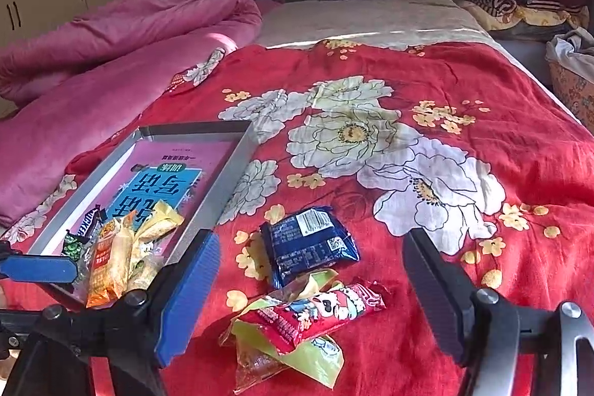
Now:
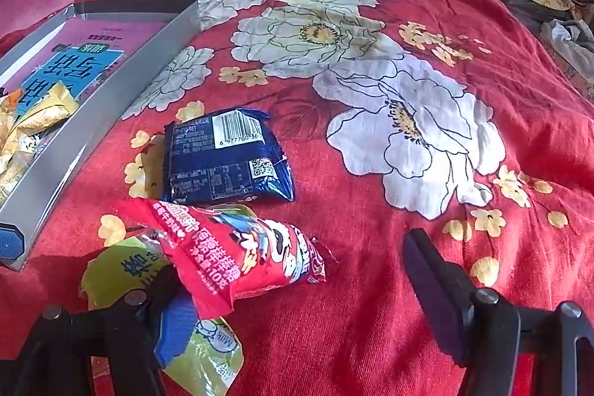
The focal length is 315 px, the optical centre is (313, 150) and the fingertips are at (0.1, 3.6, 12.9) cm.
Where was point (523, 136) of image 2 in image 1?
[518, 177]
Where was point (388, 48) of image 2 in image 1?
[406, 136]
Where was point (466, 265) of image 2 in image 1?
[478, 279]
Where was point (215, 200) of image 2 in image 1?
[310, 268]
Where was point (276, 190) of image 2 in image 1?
[348, 256]
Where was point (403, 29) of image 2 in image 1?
[416, 112]
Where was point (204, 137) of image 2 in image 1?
[294, 230]
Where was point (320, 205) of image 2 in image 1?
[377, 259]
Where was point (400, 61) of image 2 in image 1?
[416, 146]
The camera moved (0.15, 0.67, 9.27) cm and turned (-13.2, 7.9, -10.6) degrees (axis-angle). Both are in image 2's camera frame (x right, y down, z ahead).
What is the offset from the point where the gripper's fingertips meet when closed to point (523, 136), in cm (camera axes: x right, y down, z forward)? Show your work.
Match in image 1: (518, 177)
Lens distortion: large, but it has little effect on this depth
With the camera's turn undone = (518, 177) rotated by (13.2, -7.9, 10.6) degrees = (459, 136)
Shift in x = 459 - 523 = -64 px
Pixels from centre = 459 - 313 = 146 px
Depth = (focal length * move right - pixels from centre * move ahead) / shift = (315 * 0.15 - 146 * 9.27) / (-64) = (47.25 - 1353.42) / (-64) = -1306.17 / (-64) = 20.4 cm
Right of the camera ≈ 16.3 cm
Down from the camera ≈ -1.1 cm
Offset = (right, down, depth) - fingertips = (16.3, -1.1, 20.4) - (0.1, 3.6, 12.9) = (16.2, -4.7, 7.5) cm
Is that point where the fingertips would close? no
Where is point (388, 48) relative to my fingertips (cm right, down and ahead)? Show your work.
Match in image 1: (406, 136)
Lens distortion: too large to triangulate
Depth by eye ≈ 26.0 cm
Right of the camera ≈ 6.5 cm
Down from the camera ≈ -8.9 cm
Offset = (right, down, depth) - fingertips = (6.5, -8.9, 26.0) - (0.1, 3.6, 12.9) = (6.4, -12.5, 13.1) cm
Is that point where the fingertips would close? no
